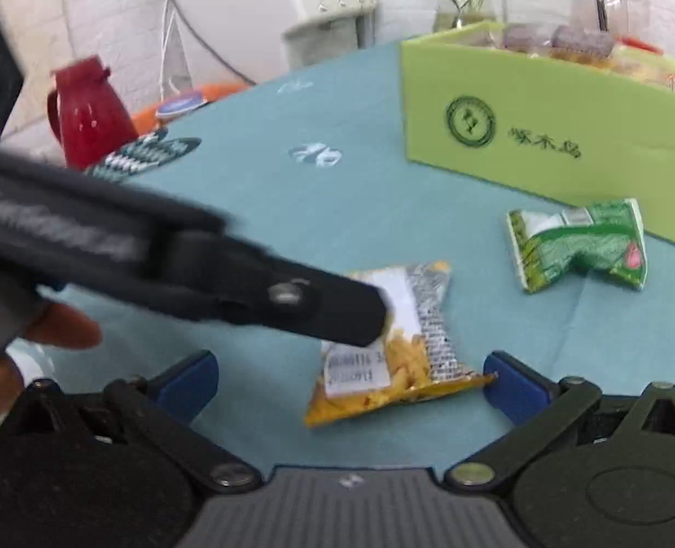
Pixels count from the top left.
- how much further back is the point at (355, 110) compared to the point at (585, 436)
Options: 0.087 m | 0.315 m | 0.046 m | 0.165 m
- 0.315 m
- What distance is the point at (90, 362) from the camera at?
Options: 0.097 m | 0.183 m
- 0.183 m
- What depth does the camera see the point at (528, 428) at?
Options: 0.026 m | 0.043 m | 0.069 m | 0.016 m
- 0.069 m
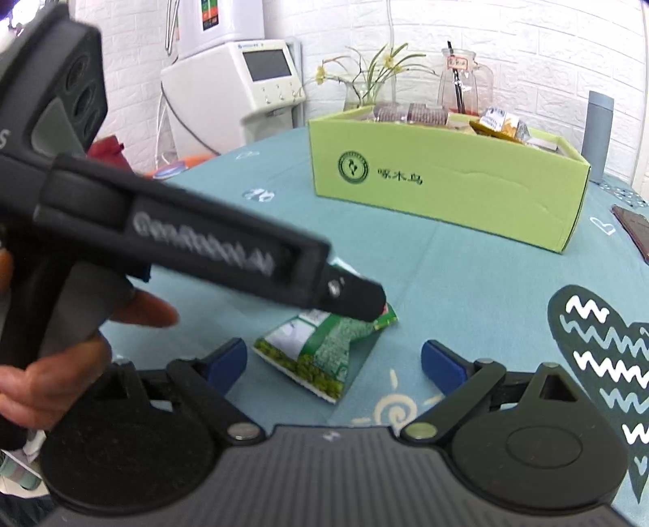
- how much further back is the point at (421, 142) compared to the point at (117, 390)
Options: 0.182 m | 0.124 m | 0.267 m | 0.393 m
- 0.182 m
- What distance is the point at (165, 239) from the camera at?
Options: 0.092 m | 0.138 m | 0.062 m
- 0.062 m
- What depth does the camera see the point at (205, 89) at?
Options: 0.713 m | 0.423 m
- 0.713 m
